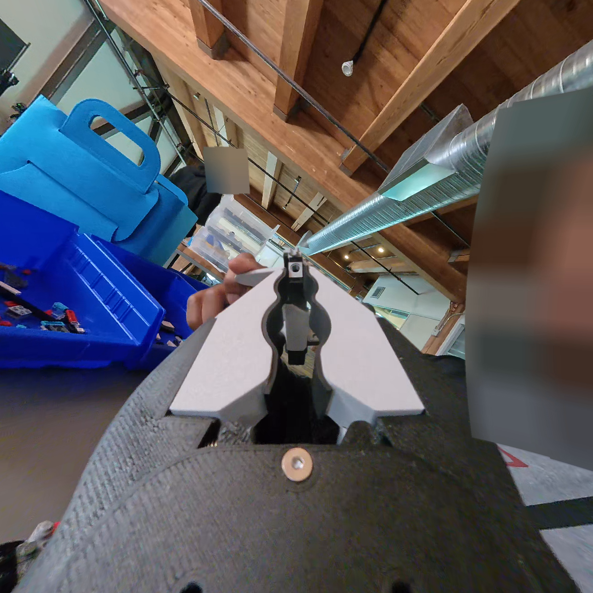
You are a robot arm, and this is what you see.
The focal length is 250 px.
(1) Give the depth of the point at (52, 478) relative to the camera.
Solution: 19 centimeters
(2) If I drew a straight line from the point at (167, 32) to the point at (444, 570), how long would it be?
Solution: 509 centimeters
(3) Identify the one closer to the camera: the point at (255, 504) or the blue bin at (106, 308).
Solution: the point at (255, 504)
(4) Relative to the camera, is the point at (444, 570) nearer than the point at (197, 363)?
Solution: yes
(5) Can you tell how far the point at (167, 32) is from the camera?
Solution: 328 centimeters
